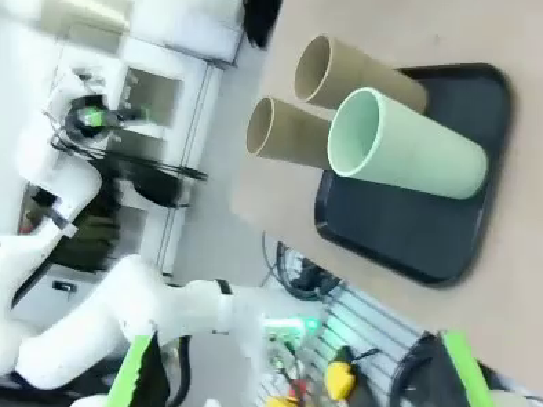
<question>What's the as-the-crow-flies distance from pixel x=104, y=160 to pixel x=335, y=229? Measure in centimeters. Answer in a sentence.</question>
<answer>The Euclidean distance from pixel x=104, y=160 to pixel x=335, y=229 measures 351.2 centimeters.</answer>
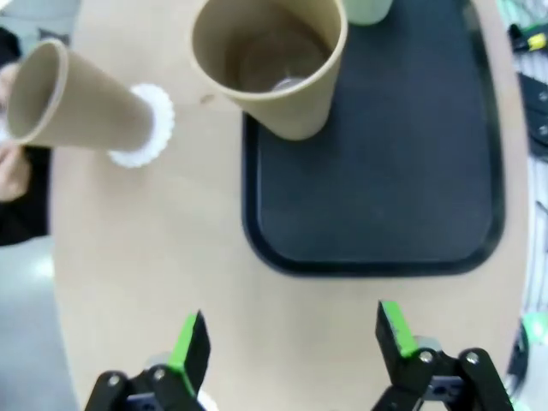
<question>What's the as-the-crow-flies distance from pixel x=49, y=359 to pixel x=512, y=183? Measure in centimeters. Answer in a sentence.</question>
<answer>The Euclidean distance from pixel x=49, y=359 to pixel x=512, y=183 measures 207.1 centimeters.</answer>
